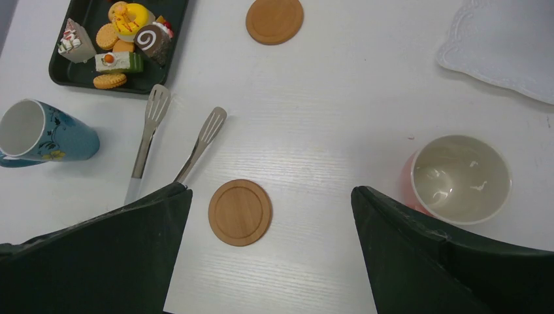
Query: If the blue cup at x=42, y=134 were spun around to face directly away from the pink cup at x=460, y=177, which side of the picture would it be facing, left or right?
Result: Left
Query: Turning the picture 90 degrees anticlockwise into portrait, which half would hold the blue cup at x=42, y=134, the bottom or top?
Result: Bottom
